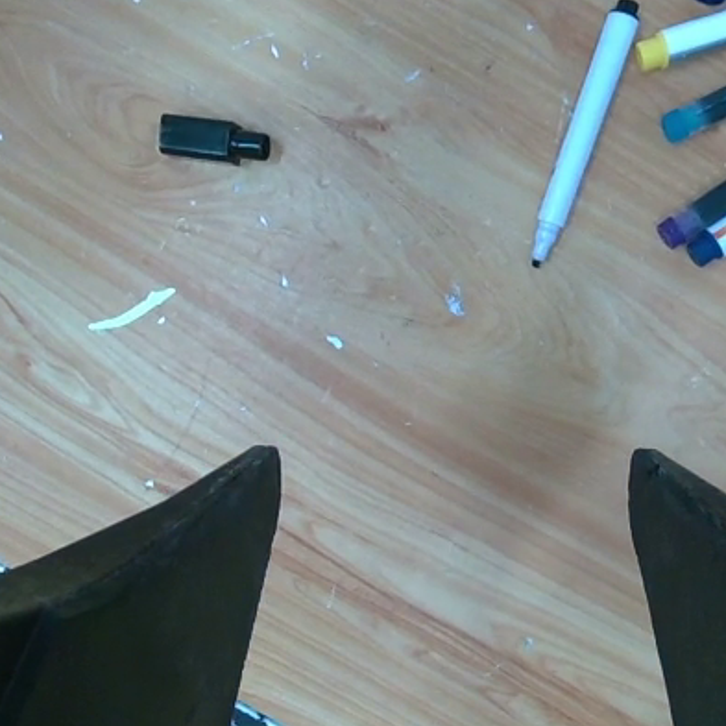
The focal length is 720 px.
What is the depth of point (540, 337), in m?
0.241
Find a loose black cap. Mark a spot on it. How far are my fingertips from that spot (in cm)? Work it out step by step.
Where the fingertips would meet: pixel (427, 464), depth ≈ 14.9 cm
Loose black cap: pixel (213, 141), depth ≈ 22.6 cm
Forward = object depth − fingertip depth = 22.6 − 14.9 = 7.7 cm
Right of the fingertips ≈ -7.1 cm
Down from the fingertips ≈ -9.2 cm
Distance = √(forward² + right² + down²) = √(7.7² + (-7.1)² + (-9.2)²) = 13.9 cm
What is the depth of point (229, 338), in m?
0.247
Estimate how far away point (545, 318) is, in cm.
24.0
